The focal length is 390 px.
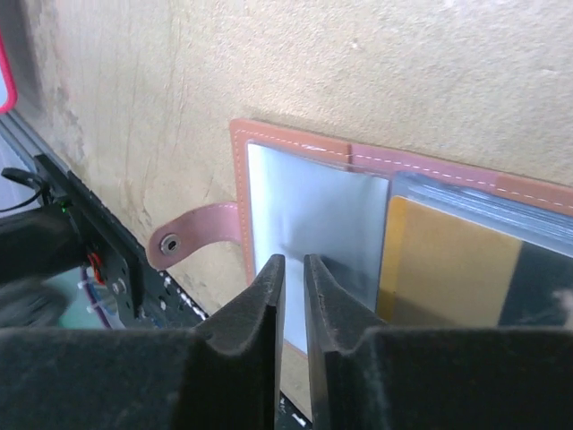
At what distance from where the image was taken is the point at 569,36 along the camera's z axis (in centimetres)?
7.7

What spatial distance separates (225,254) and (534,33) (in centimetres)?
16.7

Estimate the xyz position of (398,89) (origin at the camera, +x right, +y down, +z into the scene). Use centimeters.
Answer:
(3.1, -3.5, 10.8)

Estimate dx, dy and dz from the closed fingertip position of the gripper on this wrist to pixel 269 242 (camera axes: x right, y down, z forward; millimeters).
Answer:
(-10, -6, 17)

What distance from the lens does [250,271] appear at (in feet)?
0.608

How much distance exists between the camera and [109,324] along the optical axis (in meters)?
0.424

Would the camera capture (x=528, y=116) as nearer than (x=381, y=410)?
No

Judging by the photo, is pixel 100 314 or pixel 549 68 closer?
pixel 549 68

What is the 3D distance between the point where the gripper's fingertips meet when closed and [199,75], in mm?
92

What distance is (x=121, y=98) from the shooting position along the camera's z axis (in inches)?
9.32

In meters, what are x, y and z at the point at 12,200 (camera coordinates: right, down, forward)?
(-0.423, -0.023, 0.607)

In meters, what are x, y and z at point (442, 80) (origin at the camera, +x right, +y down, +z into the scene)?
(0.040, -0.034, 0.098)

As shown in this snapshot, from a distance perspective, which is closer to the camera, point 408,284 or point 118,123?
point 408,284

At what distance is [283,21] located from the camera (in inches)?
5.09

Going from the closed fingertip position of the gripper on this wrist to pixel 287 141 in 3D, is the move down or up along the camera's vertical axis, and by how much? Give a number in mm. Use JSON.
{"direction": "up", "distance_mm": 44}

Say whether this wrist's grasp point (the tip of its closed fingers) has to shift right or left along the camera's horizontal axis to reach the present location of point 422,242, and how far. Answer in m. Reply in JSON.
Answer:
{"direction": "right", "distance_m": 0.035}

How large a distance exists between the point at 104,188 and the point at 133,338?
31.4 centimetres

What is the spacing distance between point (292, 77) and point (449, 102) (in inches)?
2.23

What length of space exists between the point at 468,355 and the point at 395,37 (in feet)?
0.310

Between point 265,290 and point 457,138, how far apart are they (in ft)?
0.211

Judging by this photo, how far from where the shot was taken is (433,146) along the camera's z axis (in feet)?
0.347

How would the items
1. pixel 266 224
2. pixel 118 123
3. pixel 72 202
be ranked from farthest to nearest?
pixel 72 202 > pixel 118 123 > pixel 266 224

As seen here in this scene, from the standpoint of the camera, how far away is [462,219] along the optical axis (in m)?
0.095

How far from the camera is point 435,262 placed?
0.105 m

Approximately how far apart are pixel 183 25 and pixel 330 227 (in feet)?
0.357

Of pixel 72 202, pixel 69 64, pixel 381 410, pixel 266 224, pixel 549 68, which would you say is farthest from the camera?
pixel 72 202

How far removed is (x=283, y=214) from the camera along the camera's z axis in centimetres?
15.4
